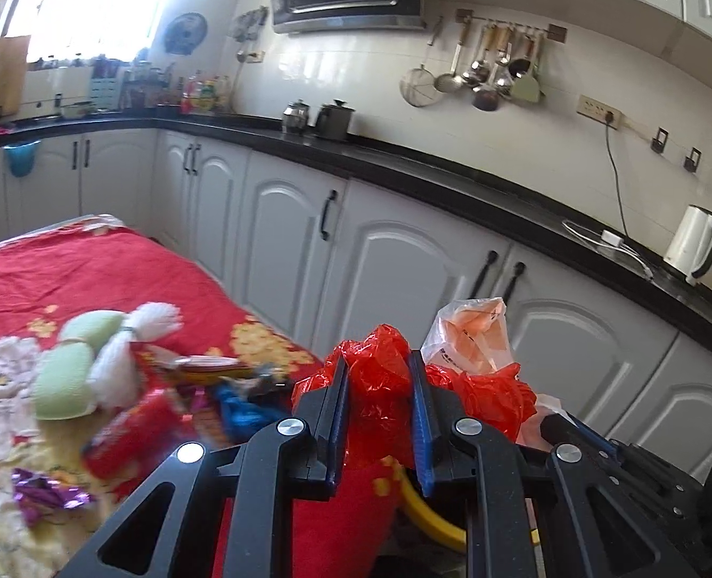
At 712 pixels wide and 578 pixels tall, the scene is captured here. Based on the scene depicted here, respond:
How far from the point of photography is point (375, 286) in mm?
771

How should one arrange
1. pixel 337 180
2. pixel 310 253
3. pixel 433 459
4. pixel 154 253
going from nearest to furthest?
pixel 433 459, pixel 154 253, pixel 337 180, pixel 310 253

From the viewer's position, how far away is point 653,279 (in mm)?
440

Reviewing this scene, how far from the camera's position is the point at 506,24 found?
0.812 meters

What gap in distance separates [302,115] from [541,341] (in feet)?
3.762

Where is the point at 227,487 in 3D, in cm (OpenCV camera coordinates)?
(-3.2, 4.8, 6.5)

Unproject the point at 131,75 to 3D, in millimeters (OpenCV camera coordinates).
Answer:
(-1378, -1271, 1300)

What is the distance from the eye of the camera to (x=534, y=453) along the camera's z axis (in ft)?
0.223

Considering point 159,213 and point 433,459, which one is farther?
point 159,213

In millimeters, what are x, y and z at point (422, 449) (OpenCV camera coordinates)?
(16, 40, 74)

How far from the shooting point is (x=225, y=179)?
1025 mm

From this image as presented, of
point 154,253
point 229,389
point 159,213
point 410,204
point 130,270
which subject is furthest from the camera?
point 159,213

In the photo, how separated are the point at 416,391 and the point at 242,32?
234.3 centimetres

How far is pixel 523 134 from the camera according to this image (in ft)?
3.068

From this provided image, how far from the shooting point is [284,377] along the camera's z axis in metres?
0.260

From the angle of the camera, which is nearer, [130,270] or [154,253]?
[130,270]

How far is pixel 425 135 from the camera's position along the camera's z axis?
1149mm

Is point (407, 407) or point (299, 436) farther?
point (407, 407)

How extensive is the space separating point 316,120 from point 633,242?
4.115 feet

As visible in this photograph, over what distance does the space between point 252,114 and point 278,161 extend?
1073 mm

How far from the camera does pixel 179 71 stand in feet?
5.009

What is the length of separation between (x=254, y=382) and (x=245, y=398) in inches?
0.69

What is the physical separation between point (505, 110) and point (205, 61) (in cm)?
190.0
